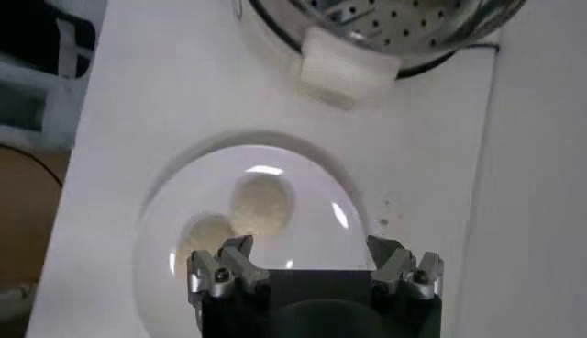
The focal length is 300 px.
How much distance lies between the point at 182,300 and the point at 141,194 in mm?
151

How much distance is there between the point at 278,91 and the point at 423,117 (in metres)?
0.233

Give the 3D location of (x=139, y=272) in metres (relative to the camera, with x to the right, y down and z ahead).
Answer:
(-0.198, 0.128, 0.375)

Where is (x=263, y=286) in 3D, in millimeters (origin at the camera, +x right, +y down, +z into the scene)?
(-16, 56, 145)

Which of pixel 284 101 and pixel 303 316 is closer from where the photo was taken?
pixel 303 316

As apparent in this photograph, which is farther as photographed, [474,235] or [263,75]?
[474,235]

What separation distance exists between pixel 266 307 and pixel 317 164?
0.290 m

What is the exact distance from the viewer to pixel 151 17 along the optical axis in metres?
0.409

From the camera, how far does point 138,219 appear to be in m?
0.399

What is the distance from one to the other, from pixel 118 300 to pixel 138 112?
0.819 feet

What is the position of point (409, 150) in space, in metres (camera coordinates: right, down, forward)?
(0.176, -0.031, 0.470)

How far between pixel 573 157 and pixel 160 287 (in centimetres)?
53.7

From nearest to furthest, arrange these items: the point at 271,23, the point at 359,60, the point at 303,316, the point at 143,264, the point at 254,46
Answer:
the point at 303,316
the point at 359,60
the point at 271,23
the point at 143,264
the point at 254,46

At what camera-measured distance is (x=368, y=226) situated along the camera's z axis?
45.5cm

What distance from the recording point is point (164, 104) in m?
0.409

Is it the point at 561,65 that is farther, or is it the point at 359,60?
the point at 561,65

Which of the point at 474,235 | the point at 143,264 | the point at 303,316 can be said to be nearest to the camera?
the point at 303,316

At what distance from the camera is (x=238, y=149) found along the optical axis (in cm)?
39.8

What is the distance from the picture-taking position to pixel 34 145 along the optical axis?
0.851 metres

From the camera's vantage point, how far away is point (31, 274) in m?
1.028

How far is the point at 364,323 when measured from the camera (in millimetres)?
125

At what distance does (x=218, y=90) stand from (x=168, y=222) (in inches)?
7.55

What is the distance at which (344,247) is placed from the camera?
43.6 centimetres
